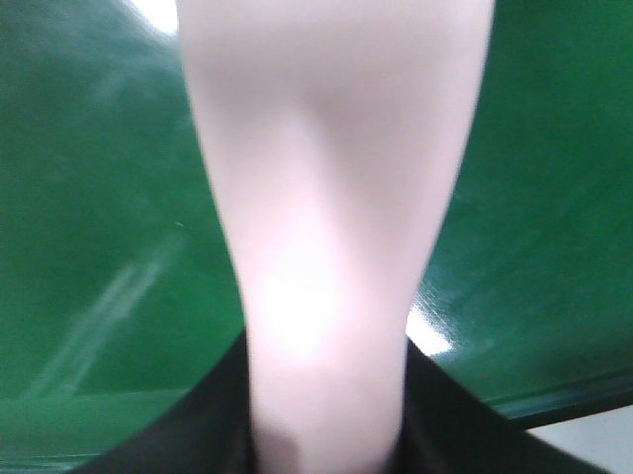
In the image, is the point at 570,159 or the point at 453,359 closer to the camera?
the point at 570,159

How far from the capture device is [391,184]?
0.264 ft

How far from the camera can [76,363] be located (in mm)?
199

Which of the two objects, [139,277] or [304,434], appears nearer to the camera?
[304,434]

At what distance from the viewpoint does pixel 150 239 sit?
6.93 inches

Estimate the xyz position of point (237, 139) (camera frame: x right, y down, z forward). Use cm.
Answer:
(-1.3, -1.3, 7.9)

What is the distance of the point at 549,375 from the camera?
0.657 feet

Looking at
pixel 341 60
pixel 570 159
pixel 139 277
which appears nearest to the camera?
pixel 341 60

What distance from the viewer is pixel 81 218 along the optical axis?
0.564ft

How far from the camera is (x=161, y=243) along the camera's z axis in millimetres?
177

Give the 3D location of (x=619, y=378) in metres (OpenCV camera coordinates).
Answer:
(0.121, 0.064, 0.196)

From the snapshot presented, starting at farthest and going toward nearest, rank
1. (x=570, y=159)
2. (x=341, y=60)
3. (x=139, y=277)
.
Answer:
1. (x=139, y=277)
2. (x=570, y=159)
3. (x=341, y=60)

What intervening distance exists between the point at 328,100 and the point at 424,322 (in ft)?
0.45

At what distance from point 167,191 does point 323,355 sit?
10.8 cm

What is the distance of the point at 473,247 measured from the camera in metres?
0.18

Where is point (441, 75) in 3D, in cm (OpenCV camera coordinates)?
(2.3, -2.6, 8.9)

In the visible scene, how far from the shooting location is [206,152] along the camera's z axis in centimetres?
9.7

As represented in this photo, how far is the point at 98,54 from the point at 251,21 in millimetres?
92

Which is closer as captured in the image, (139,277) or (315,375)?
(315,375)

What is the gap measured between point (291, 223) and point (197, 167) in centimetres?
9.6

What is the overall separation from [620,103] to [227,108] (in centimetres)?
13.6

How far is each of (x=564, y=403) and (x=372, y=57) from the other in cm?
18.3

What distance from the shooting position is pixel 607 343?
0.19 metres
